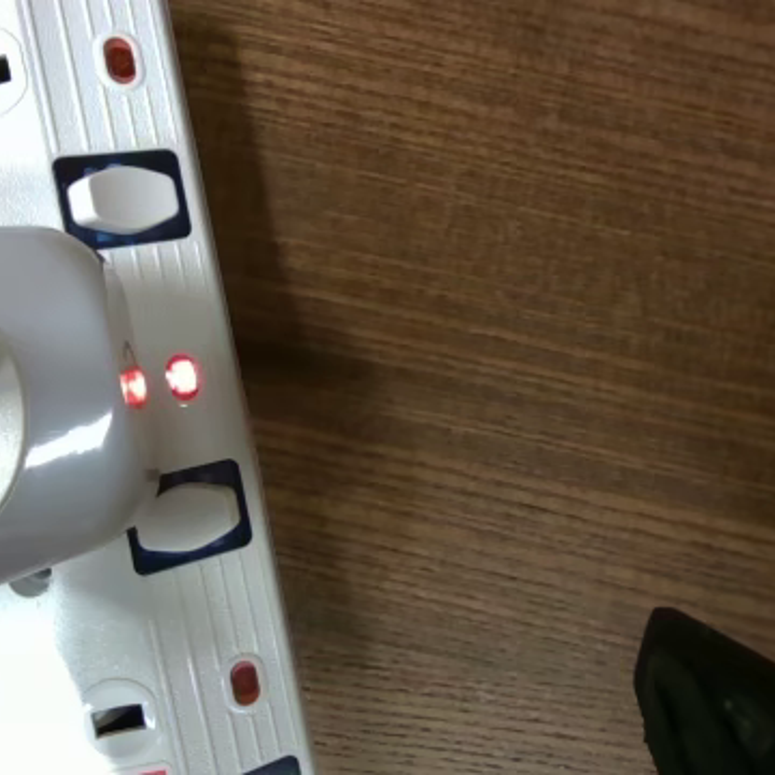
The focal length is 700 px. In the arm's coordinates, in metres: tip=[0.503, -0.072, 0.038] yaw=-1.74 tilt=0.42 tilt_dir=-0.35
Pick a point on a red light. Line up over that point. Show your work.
Red light: pixel (184, 373)
Spot straight below the gripper: (290, 584)
Error right in the picture ≈ -0.018 m
Error up in the picture ≈ 0.036 m
Picture right, in the arm's axes = (cos(yaw), sin(yaw)) = (cos(-1.74), sin(-1.74)) = (-0.168, -0.986)
Picture up, in the arm's axes = (-sin(yaw), cos(yaw)) = (0.986, -0.168)
Move = error right × picture right + error up × picture up = -0.018 × (-0.168, -0.986) + 0.036 × (0.986, -0.168) = (0.039, 0.012) m
Goal = tip + move = (0.503, -0.072) + (0.039, 0.012) = (0.542, -0.060) m
Distance to move = √(0.039² + 0.012²) = 0.041 m
Lined up before moving (within 0.02 m)? 0.041 ≥ 0.02, so no
